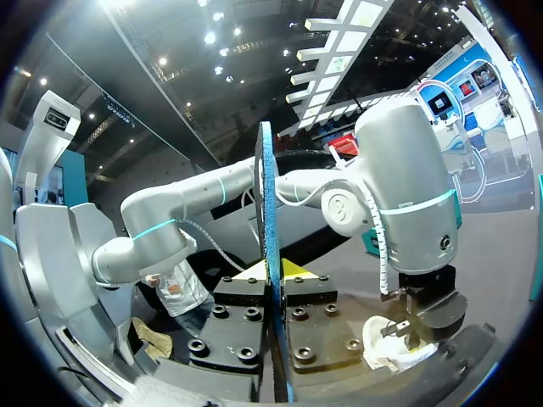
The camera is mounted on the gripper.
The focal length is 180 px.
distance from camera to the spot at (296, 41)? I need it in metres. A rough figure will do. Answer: 3.0
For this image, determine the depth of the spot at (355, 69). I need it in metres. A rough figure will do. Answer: 4.3
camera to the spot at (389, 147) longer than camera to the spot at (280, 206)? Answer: no
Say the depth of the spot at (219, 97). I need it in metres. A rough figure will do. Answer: 4.1
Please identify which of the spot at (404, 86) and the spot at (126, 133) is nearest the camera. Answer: spot at (126, 133)
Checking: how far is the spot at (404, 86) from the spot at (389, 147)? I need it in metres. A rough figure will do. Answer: 8.3
